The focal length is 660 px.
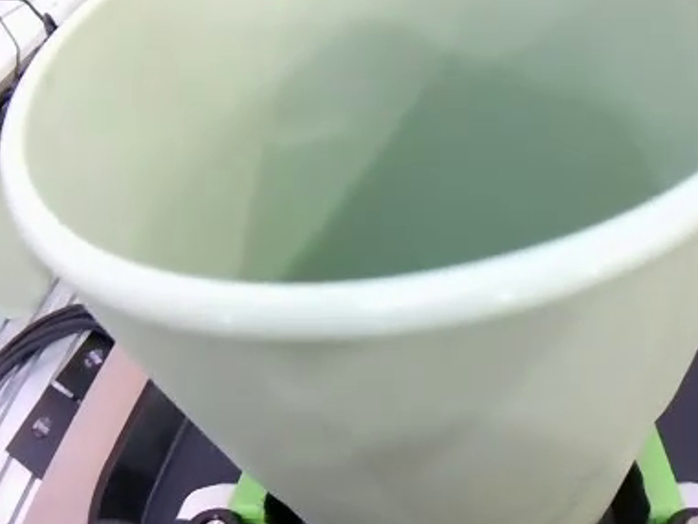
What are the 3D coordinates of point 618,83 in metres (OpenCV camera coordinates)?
(0.042, -0.028, 0.095)

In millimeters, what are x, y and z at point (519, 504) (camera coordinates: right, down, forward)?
(20, 30, 76)

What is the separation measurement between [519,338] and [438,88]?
0.08 m

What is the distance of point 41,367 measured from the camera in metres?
0.47

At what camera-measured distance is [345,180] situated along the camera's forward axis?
0.13m

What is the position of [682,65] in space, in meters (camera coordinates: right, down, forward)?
(0.045, -0.027, 0.080)

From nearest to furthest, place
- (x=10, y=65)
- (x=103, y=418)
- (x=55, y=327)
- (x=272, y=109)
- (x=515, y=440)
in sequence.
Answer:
(x=515, y=440) < (x=272, y=109) < (x=103, y=418) < (x=55, y=327) < (x=10, y=65)

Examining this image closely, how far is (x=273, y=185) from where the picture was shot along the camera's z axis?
0.12m

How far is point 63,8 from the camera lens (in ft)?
2.57

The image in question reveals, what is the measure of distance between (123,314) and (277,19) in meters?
0.07

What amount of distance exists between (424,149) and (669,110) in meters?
0.05

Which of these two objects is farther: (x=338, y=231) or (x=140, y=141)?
(x=338, y=231)

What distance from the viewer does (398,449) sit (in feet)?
0.20

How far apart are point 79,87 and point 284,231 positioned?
0.180 ft

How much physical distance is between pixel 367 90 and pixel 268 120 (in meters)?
0.02

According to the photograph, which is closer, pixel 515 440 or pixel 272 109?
pixel 515 440

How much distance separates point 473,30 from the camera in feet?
0.35

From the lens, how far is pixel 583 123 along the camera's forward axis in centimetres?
10.5

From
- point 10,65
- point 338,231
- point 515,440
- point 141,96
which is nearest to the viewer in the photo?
point 515,440

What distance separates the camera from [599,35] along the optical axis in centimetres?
9.3

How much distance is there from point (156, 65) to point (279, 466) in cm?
5.9

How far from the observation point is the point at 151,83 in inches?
3.66

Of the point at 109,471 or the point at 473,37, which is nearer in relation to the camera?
the point at 473,37
